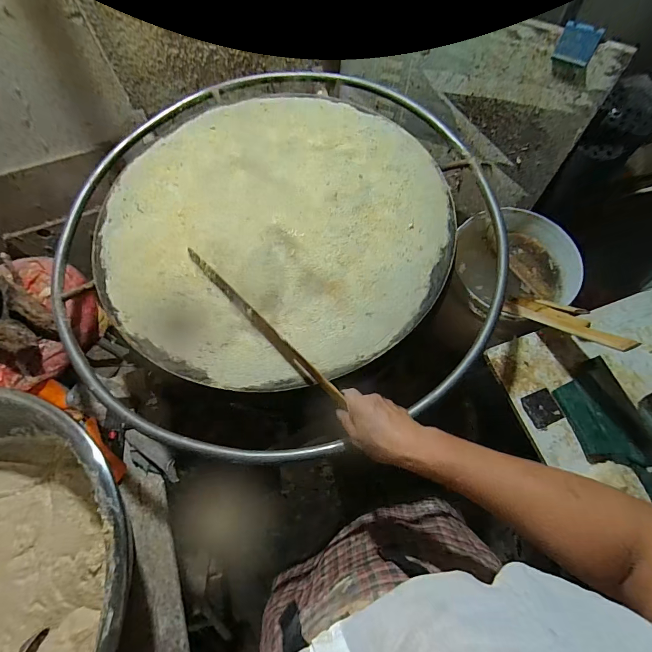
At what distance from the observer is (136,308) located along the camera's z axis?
583 mm

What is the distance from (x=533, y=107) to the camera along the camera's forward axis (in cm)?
78.2

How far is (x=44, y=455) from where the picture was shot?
67.4 cm

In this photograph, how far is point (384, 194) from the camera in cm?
65.6

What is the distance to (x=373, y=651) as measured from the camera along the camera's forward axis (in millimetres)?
214

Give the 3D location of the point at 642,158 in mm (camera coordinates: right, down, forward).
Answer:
(982, -519, 1103)

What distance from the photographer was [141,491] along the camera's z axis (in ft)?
2.192

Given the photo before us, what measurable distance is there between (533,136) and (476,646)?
3.185 ft

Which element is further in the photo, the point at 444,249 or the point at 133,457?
the point at 133,457

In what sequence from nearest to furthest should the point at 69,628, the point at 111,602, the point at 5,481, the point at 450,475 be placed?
1. the point at 450,475
2. the point at 111,602
3. the point at 69,628
4. the point at 5,481

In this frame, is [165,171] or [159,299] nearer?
[159,299]

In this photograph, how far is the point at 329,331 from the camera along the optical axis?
554 mm

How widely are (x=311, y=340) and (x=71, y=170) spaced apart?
902 mm

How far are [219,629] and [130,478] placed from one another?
2.246 ft

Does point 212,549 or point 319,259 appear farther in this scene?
point 212,549

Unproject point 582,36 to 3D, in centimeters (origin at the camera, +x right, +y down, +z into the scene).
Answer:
(47.9, -54.0, 66.5)

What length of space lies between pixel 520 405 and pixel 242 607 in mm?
1081

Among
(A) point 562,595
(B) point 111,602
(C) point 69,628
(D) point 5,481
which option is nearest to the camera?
(A) point 562,595

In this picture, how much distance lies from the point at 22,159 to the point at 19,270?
1.086 ft

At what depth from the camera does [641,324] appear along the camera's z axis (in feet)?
2.403

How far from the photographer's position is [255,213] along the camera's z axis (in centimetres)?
64.2

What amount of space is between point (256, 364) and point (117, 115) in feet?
2.659

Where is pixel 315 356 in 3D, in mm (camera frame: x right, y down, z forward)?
(-16, 45, 534)
